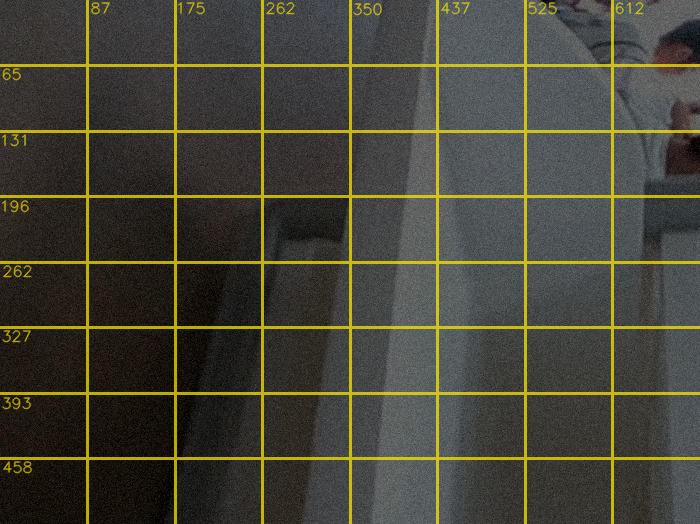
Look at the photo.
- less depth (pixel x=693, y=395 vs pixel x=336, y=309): pixel x=336, y=309
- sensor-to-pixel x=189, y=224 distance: 0.298 metres
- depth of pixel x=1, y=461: 0.202 metres
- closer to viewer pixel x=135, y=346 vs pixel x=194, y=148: pixel x=135, y=346
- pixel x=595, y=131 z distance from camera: 0.288 metres
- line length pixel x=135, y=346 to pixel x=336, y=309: 0.099 metres
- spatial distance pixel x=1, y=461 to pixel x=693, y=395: 0.191 metres
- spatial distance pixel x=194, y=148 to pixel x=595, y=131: 0.124 metres
